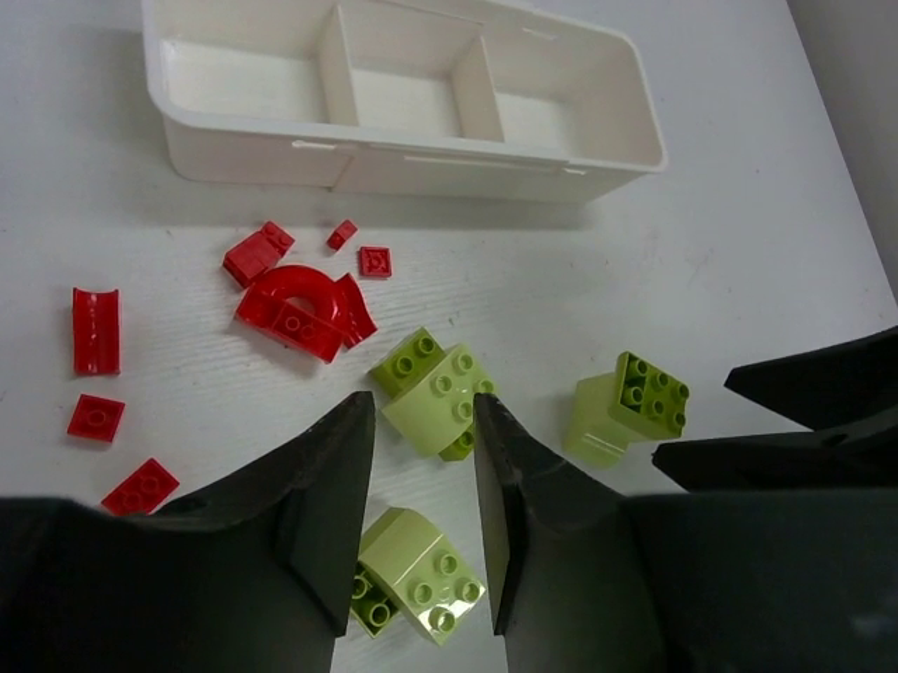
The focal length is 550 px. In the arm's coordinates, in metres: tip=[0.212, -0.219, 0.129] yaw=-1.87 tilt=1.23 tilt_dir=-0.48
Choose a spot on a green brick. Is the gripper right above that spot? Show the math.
Green brick: pixel (416, 356)
Going straight down, the gripper lands at: (315, 450)
Error right in the picture ≈ 0.042 m
Error up in the picture ≈ 0.046 m
Picture right, in the arm's axes = (cos(yaw), sin(yaw)) = (cos(-1.87), sin(-1.87)) = (-0.295, -0.956)
Picture up, in the arm's axes = (-sin(yaw), cos(yaw)) = (0.956, -0.295)
Move = error right × picture right + error up × picture up = 0.042 × (-0.295, -0.956) + 0.046 × (0.956, -0.295) = (0.032, -0.054) m
Target = tip + move = (0.212, -0.219) + (0.032, -0.054) = (0.244, -0.273) m
Distance to move = √(0.032² + (-0.054)²) = 0.063 m
Lined up (within 0.02 m)? 0.063 ≥ 0.02, so no
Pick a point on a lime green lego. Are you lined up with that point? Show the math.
Lime green lego: pixel (407, 557)
Going straight down, the gripper lands at: (315, 450)
Error right in the picture ≈ 0.034 m
Error up in the picture ≈ -0.046 m
Picture right, in the arm's axes = (cos(yaw), sin(yaw)) = (cos(-1.87), sin(-1.87)) = (-0.295, -0.956)
Picture up, in the arm's axes = (-sin(yaw), cos(yaw)) = (0.956, -0.295)
Move = error right × picture right + error up × picture up = 0.034 × (-0.295, -0.956) + (-0.046) × (0.956, -0.295) = (-0.054, -0.019) m
Target = tip + move = (0.212, -0.219) + (-0.054, -0.019) = (0.158, -0.238) m
Distance to move = √((-0.054)² + (-0.019)²) = 0.057 m
Lined up (within 0.02 m)? 0.057 ≥ 0.02, so no
